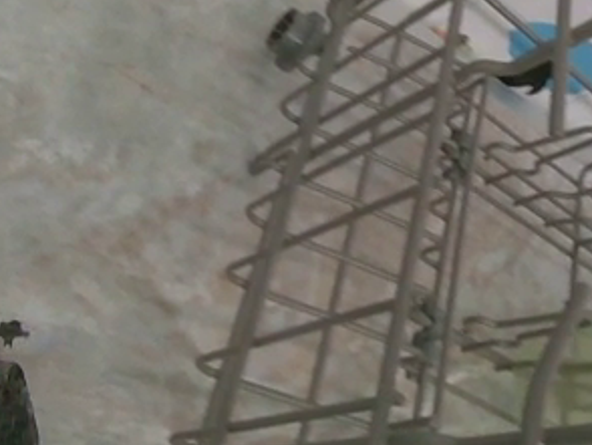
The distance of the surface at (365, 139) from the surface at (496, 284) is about 12.8 cm.
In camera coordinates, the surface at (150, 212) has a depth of 36.7 cm.
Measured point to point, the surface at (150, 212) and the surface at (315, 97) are 9.3 cm apart.
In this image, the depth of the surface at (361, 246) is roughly 43.3 cm.
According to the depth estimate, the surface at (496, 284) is 49.2 cm from the camera.
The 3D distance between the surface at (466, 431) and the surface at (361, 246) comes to 11.6 cm.
